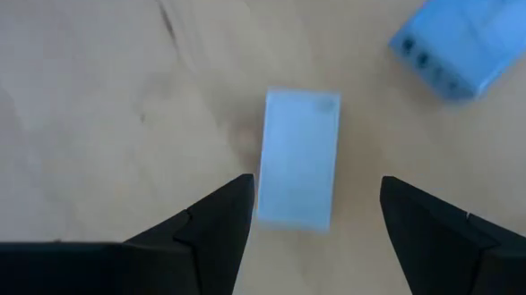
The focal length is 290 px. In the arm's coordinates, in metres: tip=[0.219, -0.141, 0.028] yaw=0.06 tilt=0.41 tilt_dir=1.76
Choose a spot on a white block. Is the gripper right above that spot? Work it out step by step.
White block: at (298, 159)
Going straight down, the gripper lands at: (314, 182)
Offset right in the picture ~ -0.007 m
Offset up in the picture ~ 0.010 m
Picture right, in the arm's axes = (cos(yaw), sin(yaw)) = (cos(0.06), sin(0.06)) = (0.998, 0.060)
Picture up, in the arm's axes = (-sin(yaw), cos(yaw)) = (-0.060, 0.998)
Move = offset right * picture right + offset up * picture up = -0.007 * (0.998, 0.060) + 0.010 * (-0.060, 0.998) = (-0.008, 0.010) m
New position = tip + move = (0.219, -0.141) + (-0.008, 0.010) = (0.211, -0.131) m
Length of the move = sqrt((-0.008)**2 + 0.010**2) = 0.013 m
Lined up (within 0.02 m)? 0.013 < 0.02, so yes
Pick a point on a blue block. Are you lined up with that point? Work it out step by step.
Blue block: at (473, 28)
Going straight down, the gripper lands at: (314, 182)
Offset right in the picture ~ 0.066 m
Offset up in the picture ~ 0.063 m
Picture right, in the arm's axes = (cos(yaw), sin(yaw)) = (cos(0.06), sin(0.06)) = (0.998, 0.060)
Picture up, in the arm's axes = (-sin(yaw), cos(yaw)) = (-0.060, 0.998)
Move = offset right * picture right + offset up * picture up = 0.066 * (0.998, 0.060) + 0.063 * (-0.060, 0.998) = (0.062, 0.067) m
New position = tip + move = (0.219, -0.141) + (0.062, 0.067) = (0.281, -0.074) m
Length of the move = sqrt(0.062**2 + 0.067**2) = 0.091 m
Lined up (within 0.02 m)? 0.091 >= 0.02, so no
